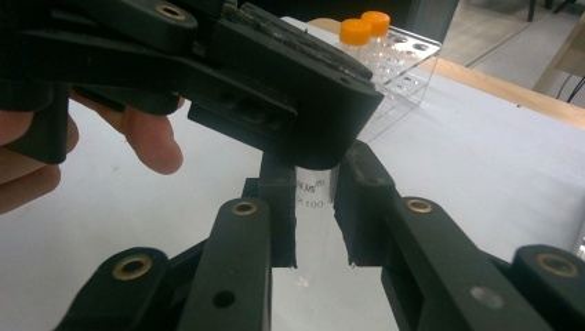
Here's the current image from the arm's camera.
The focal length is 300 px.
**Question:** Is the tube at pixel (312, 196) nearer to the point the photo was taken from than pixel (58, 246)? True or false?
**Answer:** true

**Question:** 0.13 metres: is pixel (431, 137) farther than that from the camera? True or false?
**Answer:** true

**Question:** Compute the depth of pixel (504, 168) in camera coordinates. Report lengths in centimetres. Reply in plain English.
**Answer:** Pixel (504, 168) sits 28.1 centimetres from the camera.

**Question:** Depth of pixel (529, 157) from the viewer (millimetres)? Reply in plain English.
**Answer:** Pixel (529, 157) is at a depth of 293 millimetres.

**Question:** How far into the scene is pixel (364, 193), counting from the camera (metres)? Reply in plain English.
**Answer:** The distance from the camera to pixel (364, 193) is 0.077 metres.

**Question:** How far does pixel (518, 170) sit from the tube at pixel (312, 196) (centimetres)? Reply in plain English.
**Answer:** The estimated distance from pixel (518, 170) to the tube at pixel (312, 196) is 27.6 centimetres.

